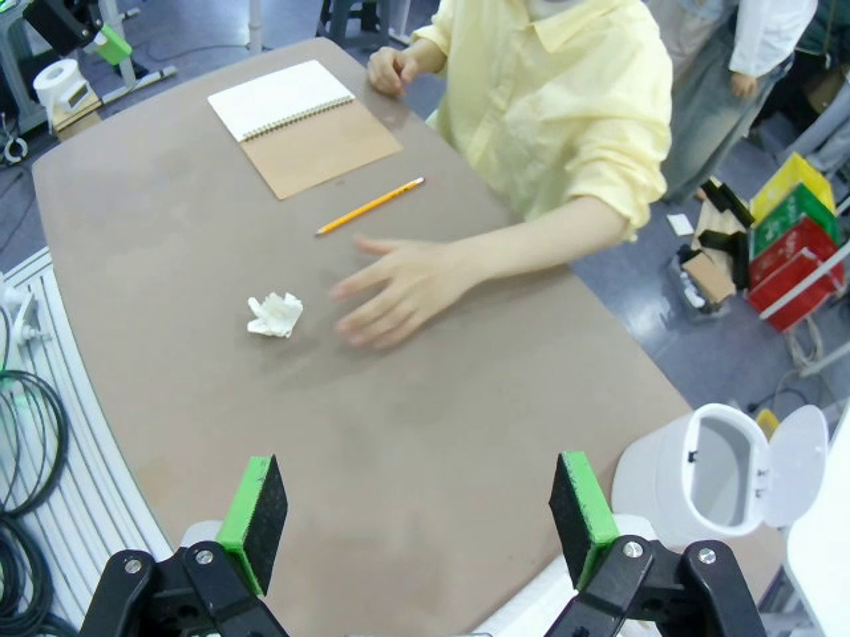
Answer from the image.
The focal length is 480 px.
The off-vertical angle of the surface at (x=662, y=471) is 3 degrees.
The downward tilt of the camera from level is 60 degrees.
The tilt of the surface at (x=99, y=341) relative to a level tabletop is 0 degrees.
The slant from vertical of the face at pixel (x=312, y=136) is 90 degrees.
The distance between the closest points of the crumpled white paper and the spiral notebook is 0.173 m.
